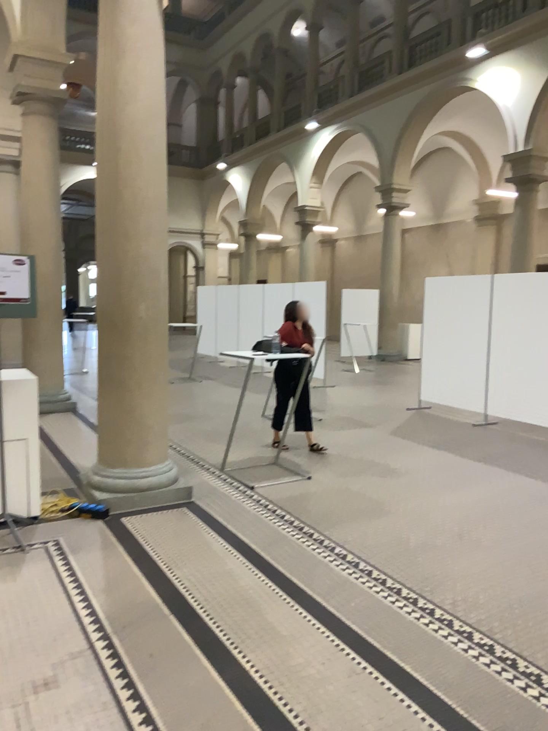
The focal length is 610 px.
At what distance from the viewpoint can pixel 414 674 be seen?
254cm

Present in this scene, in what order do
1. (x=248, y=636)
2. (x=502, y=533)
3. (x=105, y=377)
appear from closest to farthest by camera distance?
(x=248, y=636) < (x=502, y=533) < (x=105, y=377)

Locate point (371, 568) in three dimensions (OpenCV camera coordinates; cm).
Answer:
(58, 123, 357)

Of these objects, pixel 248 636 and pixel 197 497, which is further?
pixel 197 497

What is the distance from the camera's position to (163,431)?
4.70 metres

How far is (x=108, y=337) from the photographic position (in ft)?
14.8

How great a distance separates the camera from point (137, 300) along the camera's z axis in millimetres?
4484

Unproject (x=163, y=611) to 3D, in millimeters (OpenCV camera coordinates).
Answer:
(-546, 1257, 3020)

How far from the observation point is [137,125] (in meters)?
4.36

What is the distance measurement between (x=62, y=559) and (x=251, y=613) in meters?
1.27

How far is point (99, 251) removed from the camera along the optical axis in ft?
14.6

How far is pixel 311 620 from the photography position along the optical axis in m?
2.97

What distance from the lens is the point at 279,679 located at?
2.49 metres

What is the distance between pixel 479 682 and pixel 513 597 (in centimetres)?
85

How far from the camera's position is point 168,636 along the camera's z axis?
2797 millimetres

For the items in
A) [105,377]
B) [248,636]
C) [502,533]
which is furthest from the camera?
[105,377]

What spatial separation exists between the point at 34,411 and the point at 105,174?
1.77 meters

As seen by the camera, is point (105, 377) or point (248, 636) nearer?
point (248, 636)

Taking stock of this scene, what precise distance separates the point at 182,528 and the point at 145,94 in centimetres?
304

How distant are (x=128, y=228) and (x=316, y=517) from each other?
8.19ft

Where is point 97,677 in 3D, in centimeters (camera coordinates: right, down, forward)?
(-72, 131, 249)

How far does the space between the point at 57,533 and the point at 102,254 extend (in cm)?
197
